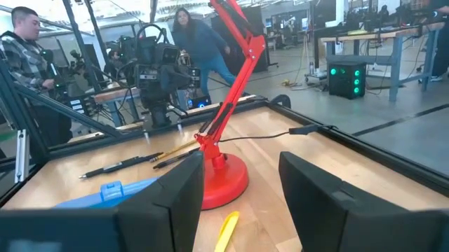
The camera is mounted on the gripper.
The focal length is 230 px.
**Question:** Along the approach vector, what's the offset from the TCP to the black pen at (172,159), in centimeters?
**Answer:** 37.5 centimeters

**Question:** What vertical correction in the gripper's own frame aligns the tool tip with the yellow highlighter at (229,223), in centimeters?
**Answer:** down 18.0 centimeters

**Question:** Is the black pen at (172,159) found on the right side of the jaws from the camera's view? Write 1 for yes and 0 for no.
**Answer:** 0

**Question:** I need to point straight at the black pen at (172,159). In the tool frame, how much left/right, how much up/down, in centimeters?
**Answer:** left 13.2 centimeters, then down 20.4 centimeters

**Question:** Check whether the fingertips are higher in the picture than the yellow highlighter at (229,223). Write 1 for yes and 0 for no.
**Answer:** 1

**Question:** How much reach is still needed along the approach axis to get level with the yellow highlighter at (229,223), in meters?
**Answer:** 0.150 meters

